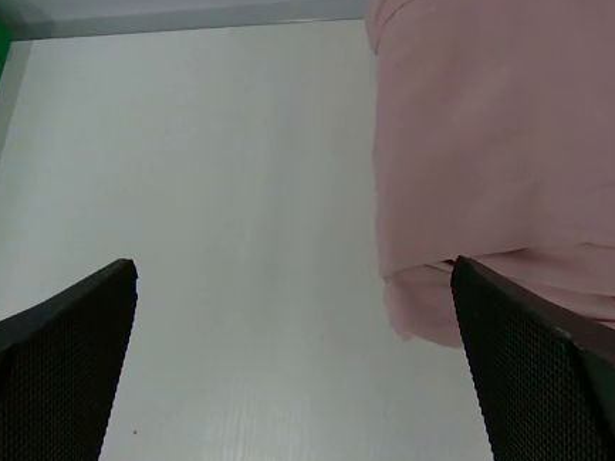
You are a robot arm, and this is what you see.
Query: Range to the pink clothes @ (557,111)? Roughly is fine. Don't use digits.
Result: Twenty-five centimetres.
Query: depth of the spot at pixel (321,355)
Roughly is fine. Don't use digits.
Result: Forty centimetres.
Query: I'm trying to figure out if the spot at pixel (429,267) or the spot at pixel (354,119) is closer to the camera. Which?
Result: The spot at pixel (429,267).
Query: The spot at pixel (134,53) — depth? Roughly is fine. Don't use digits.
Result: Fifty-three centimetres.
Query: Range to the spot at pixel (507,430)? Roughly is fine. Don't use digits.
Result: Twelve centimetres.
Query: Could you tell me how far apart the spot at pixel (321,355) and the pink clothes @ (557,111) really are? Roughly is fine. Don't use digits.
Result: Twenty-three centimetres.
